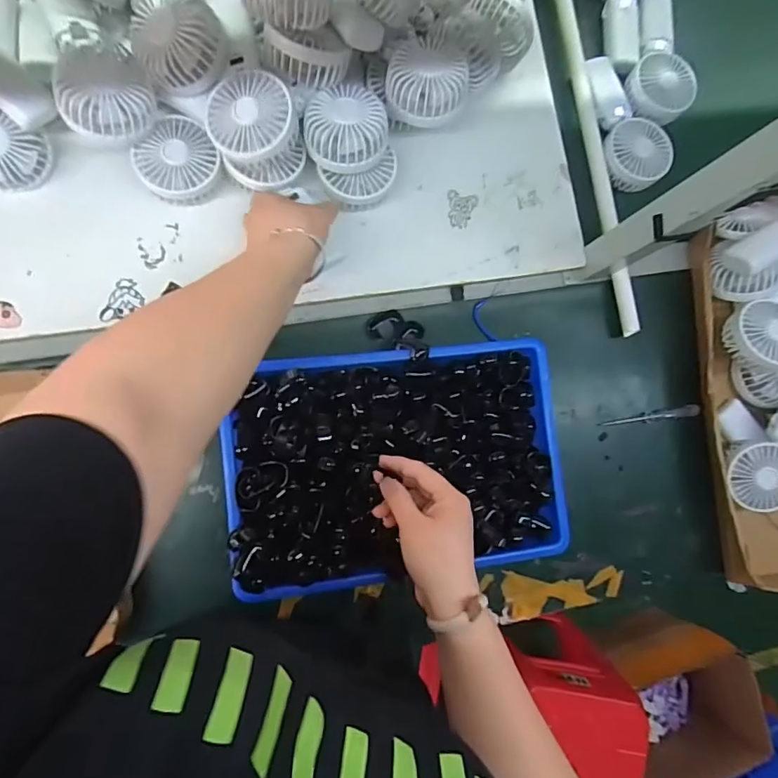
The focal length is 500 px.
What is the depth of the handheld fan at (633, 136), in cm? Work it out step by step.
Opposite edges: (604, 56), (633, 193)
Actual size across the line of sight ≈ 18.3 cm
Size in the image = sqrt((633 - 604)^2 + (193 - 56)^2) = 140 px
Distance = focal length * actual size / size in the image = 500 * 18.3 / 140 = 65.4 cm
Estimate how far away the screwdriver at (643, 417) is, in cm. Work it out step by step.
Opposite edges: (599, 424), (700, 409)
Actual size across the line of sight ≈ 13.5 cm
Size in the image = sqrt((700 - 599)^2 + (424 - 409)^2) = 102 px
Distance = focal length * actual size / size in the image = 500 * 13.5 / 102 = 66.2 cm
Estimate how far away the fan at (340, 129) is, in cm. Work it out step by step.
Opposite edges: (347, 83), (347, 175)
Actual size across the line of sight ≈ 9.5 cm
Size in the image = 175 - 83 = 92 px
Distance = focal length * actual size / size in the image = 500 * 9.5 / 92 = 51.6 cm
